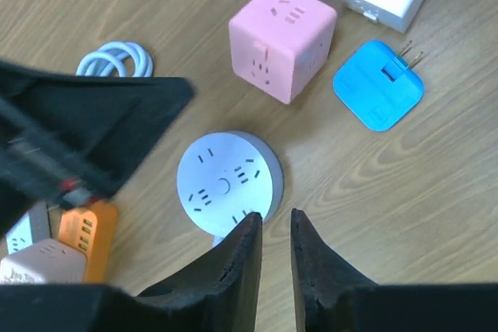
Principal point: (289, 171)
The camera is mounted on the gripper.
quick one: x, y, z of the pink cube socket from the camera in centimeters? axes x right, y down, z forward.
(-0.4, -9.2, 26.0)
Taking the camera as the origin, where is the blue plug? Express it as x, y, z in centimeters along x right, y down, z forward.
(7.3, -6.4, 30.9)
